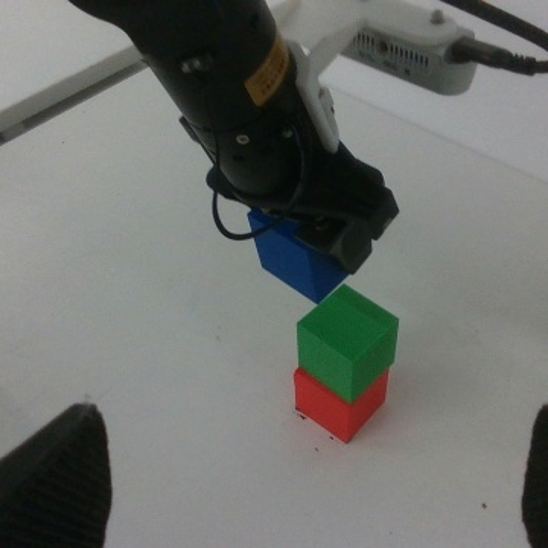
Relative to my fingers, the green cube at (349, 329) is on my right.
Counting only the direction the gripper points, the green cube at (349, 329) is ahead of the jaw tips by 31.4 cm.
